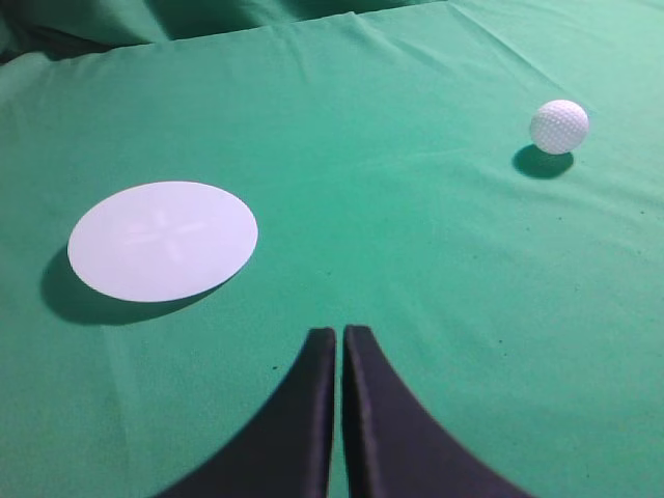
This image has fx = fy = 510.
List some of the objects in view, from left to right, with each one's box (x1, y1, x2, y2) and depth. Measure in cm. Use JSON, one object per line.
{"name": "white plate", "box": [67, 182, 257, 302], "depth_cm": 33.6}
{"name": "white golf ball", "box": [530, 100, 589, 155], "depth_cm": 36.9}

